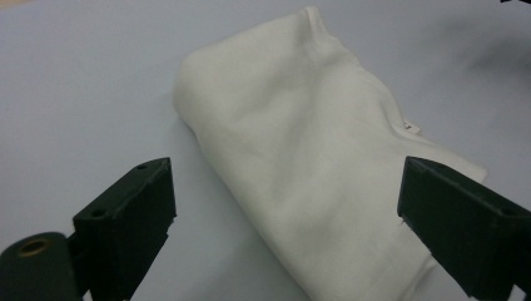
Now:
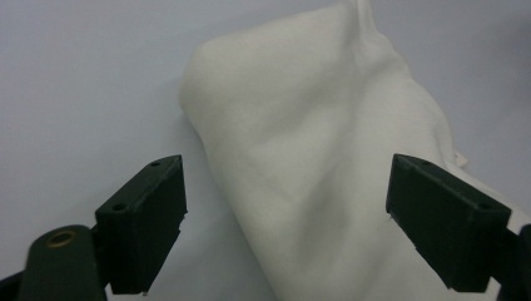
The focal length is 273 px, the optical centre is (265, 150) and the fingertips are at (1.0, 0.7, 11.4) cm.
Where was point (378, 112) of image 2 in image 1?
[334, 94]
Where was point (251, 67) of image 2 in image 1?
[225, 65]
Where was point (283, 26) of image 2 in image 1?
[248, 34]
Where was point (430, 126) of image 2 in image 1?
[377, 99]
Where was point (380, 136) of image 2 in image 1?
[337, 111]
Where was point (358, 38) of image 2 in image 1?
[311, 39]
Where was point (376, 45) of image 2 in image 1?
[327, 44]
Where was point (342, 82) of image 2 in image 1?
[299, 71]
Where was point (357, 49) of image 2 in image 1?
[310, 47]
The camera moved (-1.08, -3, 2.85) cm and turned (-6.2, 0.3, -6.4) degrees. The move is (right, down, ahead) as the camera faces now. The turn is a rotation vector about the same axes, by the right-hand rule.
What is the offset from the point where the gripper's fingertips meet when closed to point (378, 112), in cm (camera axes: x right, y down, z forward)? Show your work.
In image 1: (334, 94)
Lens distortion: small
With the camera's turn undone = (334, 94) rotated by (6.2, -0.3, 6.4) degrees = (342, 71)
Disparity in y = 71 - 112 = -41 px
Pixels from centre = 71 - 150 = -79 px
Depth = (focal length * move down - pixels from centre * move ahead) / disparity = (273 * (-3) - (-79) * 2.85) / (-41) = (-819 - (-225.15)) / (-41) = -593.85 / (-41) = 14.5 cm
Right of the camera = (x - centre x) * depth / focal length = (378 - 265) * 14.5 / 273 = 6.0 cm
Down from the camera = (y - centre y) * depth / focal length = (112 - 150) * 14.5 / 273 = -2.0 cm
Offset = (right, down, depth) - fingertips = (6.0, -2.0, 14.5) - (1.0, 0.7, 11.4) = (5.0, -2.7, 3.1) cm
If I closed now, would that point be between the fingertips? no
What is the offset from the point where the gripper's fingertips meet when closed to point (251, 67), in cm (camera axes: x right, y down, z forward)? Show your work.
In image 1: (225, 65)
Lens distortion: small
With the camera's turn undone = (225, 65) rotated by (6.2, -0.3, 6.4) degrees = (234, 27)
Disparity in y = 27 - 67 = -40 px
Pixels from centre = 27 - 150 = -123 px
Depth = (focal length * move down - pixels from centre * move ahead) / disparity = (273 * (-3) - (-123) * 2.85) / (-40) = (-819 - (-350.55)) / (-40) = -468.45 / (-40) = 11.7 cm
Right of the camera = (x - centre x) * depth / focal length = (251 - 265) * 11.7 / 273 = -0.6 cm
Down from the camera = (y - centre y) * depth / focal length = (67 - 150) * 11.7 / 273 = -3.6 cm
Offset = (right, down, depth) - fingertips = (-0.6, -3.6, 11.7) - (1.0, 0.7, 11.4) = (-1.6, -4.3, 0.3) cm
If I closed now, would that point be between the fingertips? no
